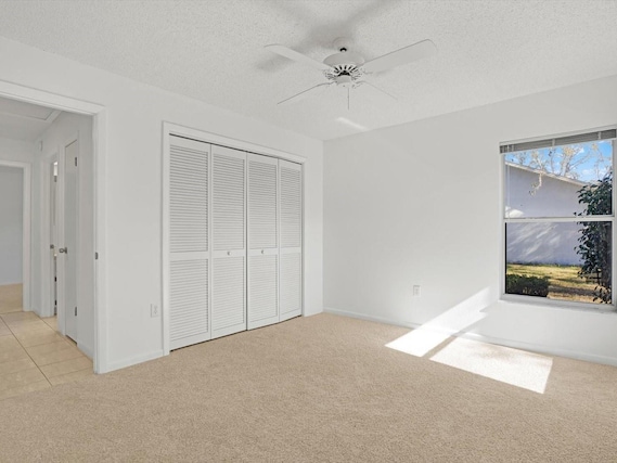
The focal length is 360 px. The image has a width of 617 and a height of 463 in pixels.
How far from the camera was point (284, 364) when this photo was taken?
10.2 feet

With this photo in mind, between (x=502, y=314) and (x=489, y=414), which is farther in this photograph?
(x=502, y=314)

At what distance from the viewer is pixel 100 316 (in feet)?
9.79

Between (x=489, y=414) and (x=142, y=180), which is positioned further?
(x=142, y=180)

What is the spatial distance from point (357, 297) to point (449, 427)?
2680 millimetres

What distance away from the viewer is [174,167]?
3.50 meters

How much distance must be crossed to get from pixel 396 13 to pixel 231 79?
155cm

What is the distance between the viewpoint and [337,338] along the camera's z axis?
12.6 ft

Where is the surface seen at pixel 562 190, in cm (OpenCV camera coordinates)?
(239, -39, 331)

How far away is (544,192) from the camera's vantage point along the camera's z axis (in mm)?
3413

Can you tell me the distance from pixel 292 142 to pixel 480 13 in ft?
9.34

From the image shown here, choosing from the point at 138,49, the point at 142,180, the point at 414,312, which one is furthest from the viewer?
the point at 414,312

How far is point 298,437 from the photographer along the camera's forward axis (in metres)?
2.02

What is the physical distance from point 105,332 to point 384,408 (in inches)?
89.0

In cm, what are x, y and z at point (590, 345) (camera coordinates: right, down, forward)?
(243, 98, 304)

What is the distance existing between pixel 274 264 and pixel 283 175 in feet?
3.73

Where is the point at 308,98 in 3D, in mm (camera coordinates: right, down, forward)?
(3, -1296, 3516)

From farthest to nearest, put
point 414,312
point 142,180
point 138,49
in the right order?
point 414,312 → point 142,180 → point 138,49

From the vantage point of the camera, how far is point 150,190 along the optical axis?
3.29m

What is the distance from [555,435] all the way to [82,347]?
3.83 metres

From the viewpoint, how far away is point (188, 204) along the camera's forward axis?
361 centimetres

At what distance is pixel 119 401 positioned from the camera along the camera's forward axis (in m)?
2.47
